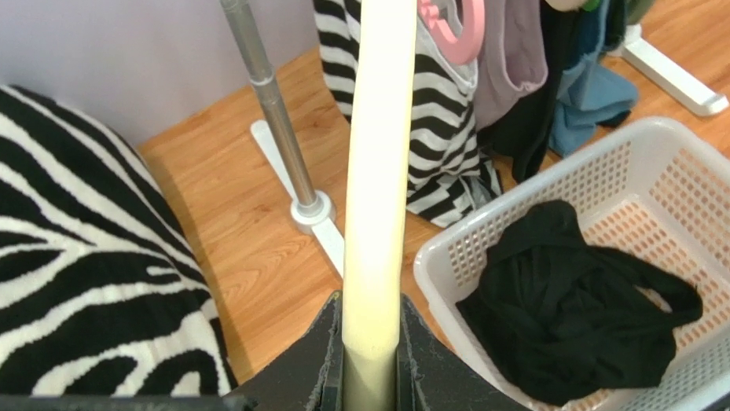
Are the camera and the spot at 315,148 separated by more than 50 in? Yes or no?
no

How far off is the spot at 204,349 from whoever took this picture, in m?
0.540 m

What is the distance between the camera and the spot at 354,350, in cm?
10.7 cm

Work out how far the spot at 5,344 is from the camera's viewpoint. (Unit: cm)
38.8 cm

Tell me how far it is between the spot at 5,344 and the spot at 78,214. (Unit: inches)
6.6 in

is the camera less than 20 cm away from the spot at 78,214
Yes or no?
no

